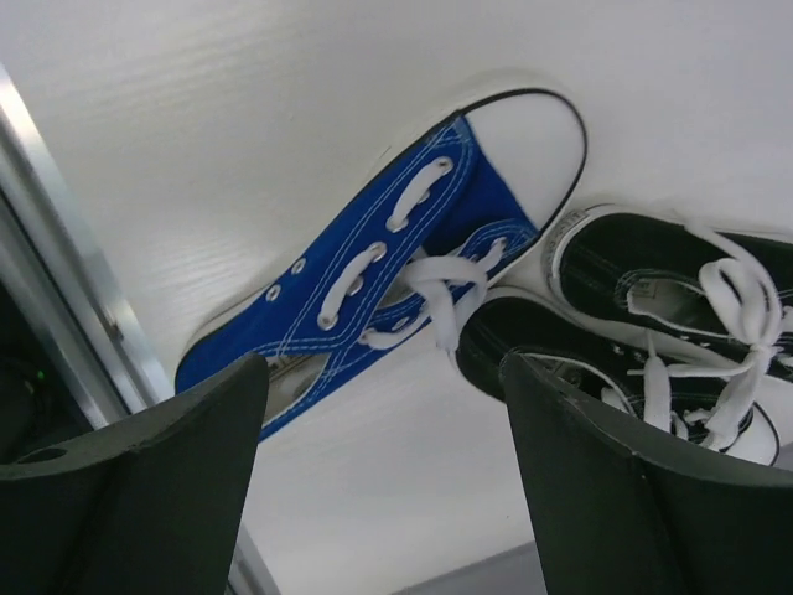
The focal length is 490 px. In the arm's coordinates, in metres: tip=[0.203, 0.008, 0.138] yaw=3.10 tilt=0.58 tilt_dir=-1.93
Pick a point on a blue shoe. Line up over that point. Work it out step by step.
Blue shoe: pixel (409, 259)
Spot straight below the gripper: (360, 310)
Error right in the picture ≈ 0.024 m
Error up in the picture ≈ 0.016 m
Picture right, in the arm's axes = (cos(yaw), sin(yaw)) = (cos(3.10), sin(3.10)) = (-0.999, 0.042)
Picture up, in the arm's axes = (-sin(yaw), cos(yaw)) = (-0.042, -0.999)
Move = error right × picture right + error up × picture up = 0.024 × (-0.999, 0.042) + 0.016 × (-0.042, -0.999) = (-0.025, -0.015) m
New position = tip + move = (0.203, 0.008) + (-0.025, -0.015) = (0.178, -0.007) m
Length of the move = √((-0.025)² + (-0.015)²) = 0.029 m
Lined up already (within 0.02 m)? 0.029 ≥ 0.02, so no
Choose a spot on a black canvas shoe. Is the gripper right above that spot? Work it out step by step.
Black canvas shoe: pixel (621, 374)
Spot straight below the gripper: (360, 310)
Error right in the picture ≈ 0.134 m
Error up in the picture ≈ -0.045 m
Picture right, in the arm's axes = (cos(yaw), sin(yaw)) = (cos(3.10), sin(3.10)) = (-0.999, 0.042)
Picture up, in the arm's axes = (-sin(yaw), cos(yaw)) = (-0.042, -0.999)
Move = error right × picture right + error up × picture up = 0.134 × (-0.999, 0.042) + (-0.045) × (-0.042, -0.999) = (-0.132, 0.051) m
New position = tip + move = (0.203, 0.008) + (-0.132, 0.051) = (0.071, 0.059) m
Length of the move = √((-0.132)² + 0.051²) = 0.142 m
Lined up (within 0.02 m)? 0.142 ≥ 0.02, so no
